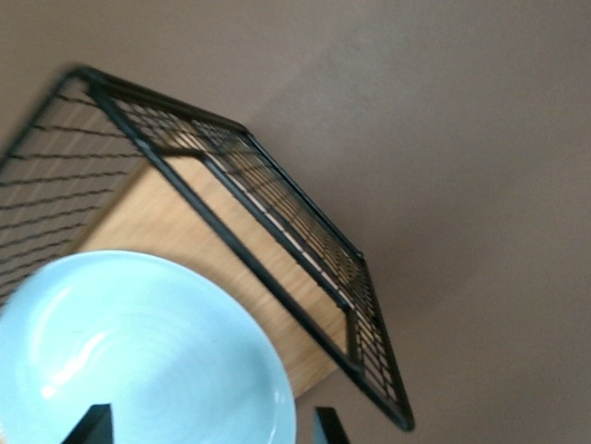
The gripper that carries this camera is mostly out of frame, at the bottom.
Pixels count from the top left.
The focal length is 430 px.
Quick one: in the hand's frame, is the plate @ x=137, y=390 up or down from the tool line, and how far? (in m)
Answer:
Go 0.021 meters down.
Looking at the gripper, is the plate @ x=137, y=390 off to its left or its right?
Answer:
I'd say left.
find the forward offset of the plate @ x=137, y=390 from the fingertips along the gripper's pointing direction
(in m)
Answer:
0.084 meters ahead.
